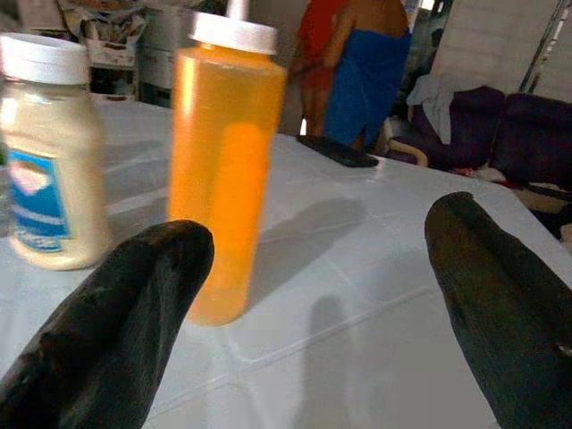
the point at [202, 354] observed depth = 19.8 centimetres
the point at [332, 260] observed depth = 31.5 centimetres
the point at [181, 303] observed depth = 8.6 centimetres
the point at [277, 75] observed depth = 16.8 centimetres
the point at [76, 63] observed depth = 19.6 centimetres
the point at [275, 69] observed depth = 16.9 centimetres
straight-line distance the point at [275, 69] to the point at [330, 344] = 16.1 centimetres
